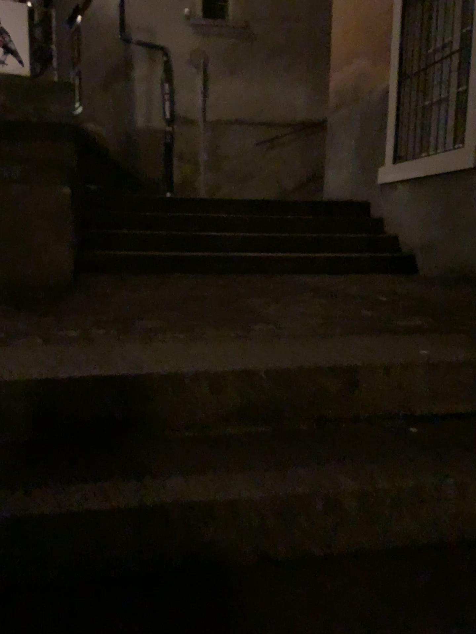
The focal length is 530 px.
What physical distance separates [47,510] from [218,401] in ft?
1.60

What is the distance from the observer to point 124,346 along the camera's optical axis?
5.05 feet

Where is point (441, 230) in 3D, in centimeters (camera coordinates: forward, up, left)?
(402, 61, -155)

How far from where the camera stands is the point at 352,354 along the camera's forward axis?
1.53 metres

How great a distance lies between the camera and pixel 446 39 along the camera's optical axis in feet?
13.8

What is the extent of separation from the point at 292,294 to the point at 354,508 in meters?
1.68

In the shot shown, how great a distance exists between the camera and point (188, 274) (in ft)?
11.8

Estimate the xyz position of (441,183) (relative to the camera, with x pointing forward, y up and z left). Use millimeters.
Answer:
(4020, 965, -1554)

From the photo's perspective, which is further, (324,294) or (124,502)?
(324,294)

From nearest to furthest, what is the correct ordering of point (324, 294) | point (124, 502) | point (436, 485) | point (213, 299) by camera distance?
1. point (124, 502)
2. point (436, 485)
3. point (213, 299)
4. point (324, 294)

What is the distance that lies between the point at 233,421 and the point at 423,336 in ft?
2.43

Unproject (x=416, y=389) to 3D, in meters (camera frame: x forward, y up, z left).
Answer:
(1.47, -0.22, -0.50)

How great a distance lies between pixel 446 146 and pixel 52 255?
298 centimetres

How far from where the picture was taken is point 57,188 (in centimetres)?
263

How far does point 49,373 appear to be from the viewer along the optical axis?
1285 mm

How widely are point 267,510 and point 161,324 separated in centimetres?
92

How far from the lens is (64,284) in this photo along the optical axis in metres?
2.75

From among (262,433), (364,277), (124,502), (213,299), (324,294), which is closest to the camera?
(124,502)

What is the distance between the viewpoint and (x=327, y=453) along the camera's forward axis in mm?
1268

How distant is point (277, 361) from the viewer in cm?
145

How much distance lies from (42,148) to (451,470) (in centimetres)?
231

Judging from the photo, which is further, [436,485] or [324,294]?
[324,294]

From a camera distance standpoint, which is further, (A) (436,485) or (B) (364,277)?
(B) (364,277)
